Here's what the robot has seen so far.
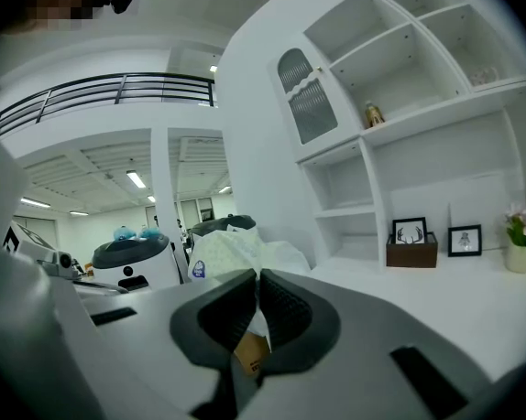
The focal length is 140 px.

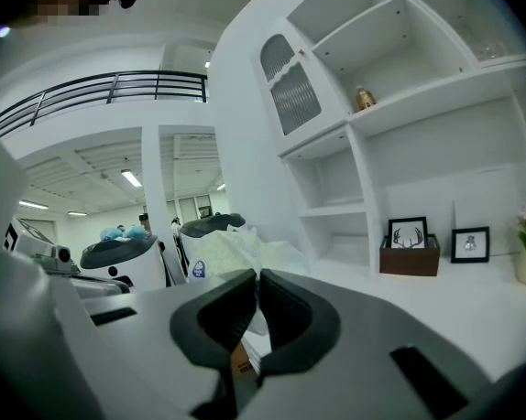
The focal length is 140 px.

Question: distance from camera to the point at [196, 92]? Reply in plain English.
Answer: Its depth is about 185.0 centimeters.

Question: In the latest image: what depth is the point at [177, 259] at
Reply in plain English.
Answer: Estimated at 141.1 centimeters.

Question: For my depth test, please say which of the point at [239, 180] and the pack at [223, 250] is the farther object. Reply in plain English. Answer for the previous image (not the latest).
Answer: The point at [239, 180], it's more distant.

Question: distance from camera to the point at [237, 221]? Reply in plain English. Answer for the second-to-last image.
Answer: The depth is 107.2 centimeters.

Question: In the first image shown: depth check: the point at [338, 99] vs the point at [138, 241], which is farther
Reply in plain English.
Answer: I'd go with the point at [138, 241].

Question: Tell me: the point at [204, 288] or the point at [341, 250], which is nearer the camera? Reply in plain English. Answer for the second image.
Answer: The point at [204, 288] is closer to the camera.

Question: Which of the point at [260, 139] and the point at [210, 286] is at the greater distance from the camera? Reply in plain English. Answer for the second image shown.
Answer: The point at [260, 139] is further.

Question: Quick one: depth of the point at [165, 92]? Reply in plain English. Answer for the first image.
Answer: The point at [165, 92] sits about 162.1 centimeters away.

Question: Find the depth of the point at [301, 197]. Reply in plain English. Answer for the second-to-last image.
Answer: I'd estimate 95.4 centimeters.

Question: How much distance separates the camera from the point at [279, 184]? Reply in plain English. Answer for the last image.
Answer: Close to 97.2 centimeters.

